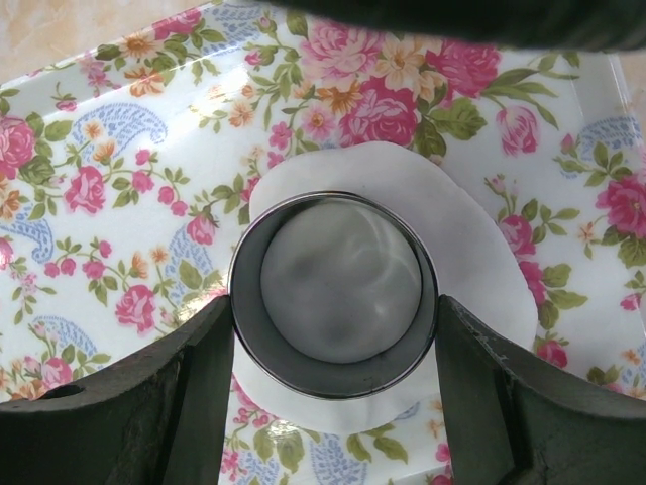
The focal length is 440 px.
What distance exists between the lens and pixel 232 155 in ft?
0.590

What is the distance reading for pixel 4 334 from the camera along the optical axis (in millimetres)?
199

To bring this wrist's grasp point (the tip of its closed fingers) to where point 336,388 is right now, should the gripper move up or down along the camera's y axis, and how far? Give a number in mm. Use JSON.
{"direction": "down", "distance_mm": 30}

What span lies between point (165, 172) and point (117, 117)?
30 millimetres

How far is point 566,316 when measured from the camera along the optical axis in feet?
0.552

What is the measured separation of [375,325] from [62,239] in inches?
5.42

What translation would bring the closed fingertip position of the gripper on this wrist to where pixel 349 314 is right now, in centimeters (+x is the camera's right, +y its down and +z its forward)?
(0.5, 0.7, 2.2)

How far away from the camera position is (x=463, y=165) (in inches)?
6.64

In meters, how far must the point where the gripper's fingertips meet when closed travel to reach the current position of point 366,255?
0.028

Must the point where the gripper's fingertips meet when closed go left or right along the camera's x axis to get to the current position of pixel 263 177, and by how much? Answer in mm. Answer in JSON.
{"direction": "left", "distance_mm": 29}

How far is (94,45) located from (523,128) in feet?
0.581

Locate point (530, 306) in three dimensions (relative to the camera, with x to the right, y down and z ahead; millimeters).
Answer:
(79, 24, 160)

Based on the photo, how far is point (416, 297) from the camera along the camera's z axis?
0.544 ft

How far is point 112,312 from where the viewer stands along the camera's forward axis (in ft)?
0.628

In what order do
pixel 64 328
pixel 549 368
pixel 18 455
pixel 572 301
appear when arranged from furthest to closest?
1. pixel 64 328
2. pixel 572 301
3. pixel 549 368
4. pixel 18 455

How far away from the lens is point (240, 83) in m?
0.178

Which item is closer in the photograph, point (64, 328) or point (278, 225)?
point (278, 225)

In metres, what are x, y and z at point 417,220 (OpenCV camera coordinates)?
(0.037, -0.008, 0.168)

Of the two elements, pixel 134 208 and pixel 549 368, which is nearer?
pixel 549 368

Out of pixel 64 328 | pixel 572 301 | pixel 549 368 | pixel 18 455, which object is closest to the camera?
pixel 18 455

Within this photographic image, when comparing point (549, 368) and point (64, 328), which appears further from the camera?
point (64, 328)

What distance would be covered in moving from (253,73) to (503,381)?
148 mm

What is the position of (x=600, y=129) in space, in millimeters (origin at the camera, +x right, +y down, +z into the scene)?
(105, -43, 158)

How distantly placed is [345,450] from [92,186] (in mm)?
154

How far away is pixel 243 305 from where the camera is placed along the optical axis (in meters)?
0.163

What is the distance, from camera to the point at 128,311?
190 mm

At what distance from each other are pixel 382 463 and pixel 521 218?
117mm
